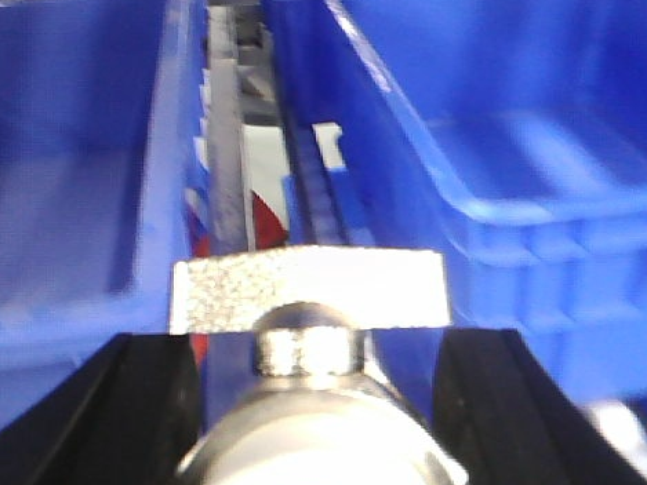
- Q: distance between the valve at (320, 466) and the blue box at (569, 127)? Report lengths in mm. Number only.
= 690
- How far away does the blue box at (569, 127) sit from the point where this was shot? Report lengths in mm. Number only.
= 714
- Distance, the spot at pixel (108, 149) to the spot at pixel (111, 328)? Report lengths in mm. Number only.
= 443
